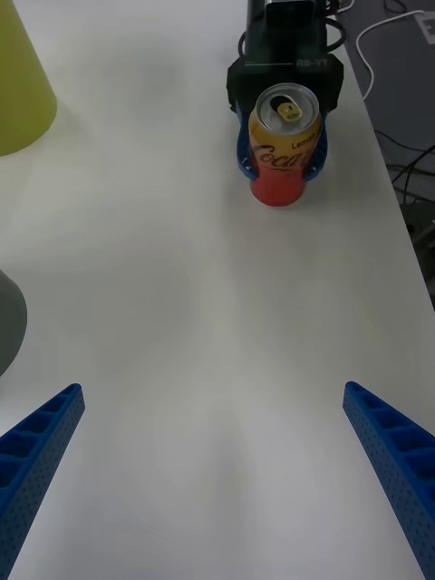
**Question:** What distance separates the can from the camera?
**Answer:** approximately 296 mm

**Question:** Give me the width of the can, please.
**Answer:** approximately 58 mm

